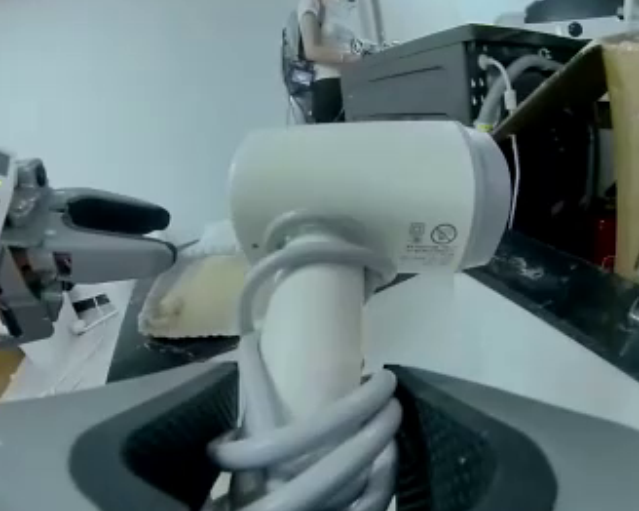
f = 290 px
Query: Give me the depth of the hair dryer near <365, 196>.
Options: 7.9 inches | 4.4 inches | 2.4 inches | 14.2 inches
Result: 4.4 inches
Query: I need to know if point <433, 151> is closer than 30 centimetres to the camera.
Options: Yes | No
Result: Yes
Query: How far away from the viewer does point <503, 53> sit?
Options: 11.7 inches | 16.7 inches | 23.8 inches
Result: 16.7 inches
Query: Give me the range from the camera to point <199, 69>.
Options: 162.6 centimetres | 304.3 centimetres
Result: 162.6 centimetres
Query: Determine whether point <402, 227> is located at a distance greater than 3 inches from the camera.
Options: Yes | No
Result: Yes
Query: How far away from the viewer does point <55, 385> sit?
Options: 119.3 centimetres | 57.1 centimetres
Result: 119.3 centimetres
